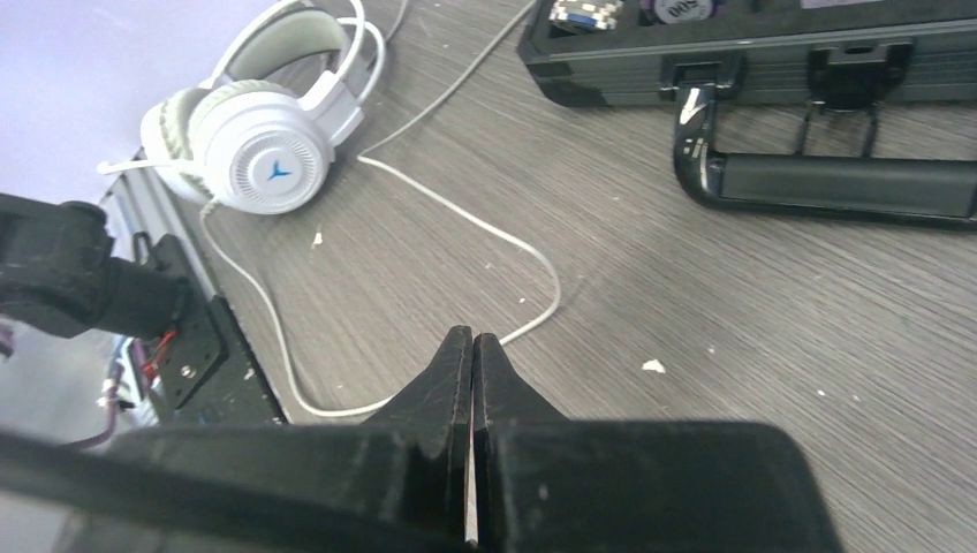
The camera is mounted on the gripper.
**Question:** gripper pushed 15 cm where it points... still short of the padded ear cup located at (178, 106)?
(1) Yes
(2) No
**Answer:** 1

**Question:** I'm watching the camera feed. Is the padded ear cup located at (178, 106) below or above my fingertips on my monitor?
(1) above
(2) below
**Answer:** 1

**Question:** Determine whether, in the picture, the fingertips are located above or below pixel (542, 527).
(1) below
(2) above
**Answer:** 2

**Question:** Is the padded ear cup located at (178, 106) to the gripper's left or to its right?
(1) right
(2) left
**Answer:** 2

